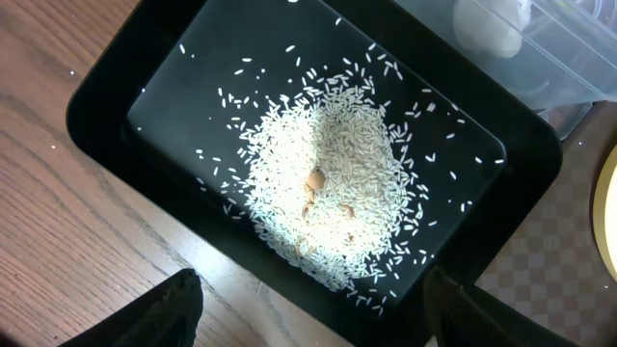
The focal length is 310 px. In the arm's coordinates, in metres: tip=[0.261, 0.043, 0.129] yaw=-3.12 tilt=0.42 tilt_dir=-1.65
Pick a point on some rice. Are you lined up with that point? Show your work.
Rice: pixel (328, 194)
Where the gripper would land: (300, 213)
Offset right in the picture ≈ 0.020 m
Offset up in the picture ≈ 0.015 m
Picture right, in the arm's axes = (cos(yaw), sin(yaw)) = (cos(-3.12), sin(-3.12)) = (-1.000, -0.022)
Picture up, in the arm's axes = (-sin(yaw), cos(yaw)) = (0.022, -1.000)
Move = offset right · picture right + offset up · picture up = 0.020 · (-1.000, -0.022) + 0.015 · (0.022, -1.000) = (-0.020, -0.015) m
Target = tip + move = (0.261, 0.043) + (-0.020, -0.015) = (0.241, 0.028) m
Length of the move = √((-0.020)² + (-0.015)²) = 0.025 m
Lined up (within 0.02 m)? 0.025 ≥ 0.02, so no
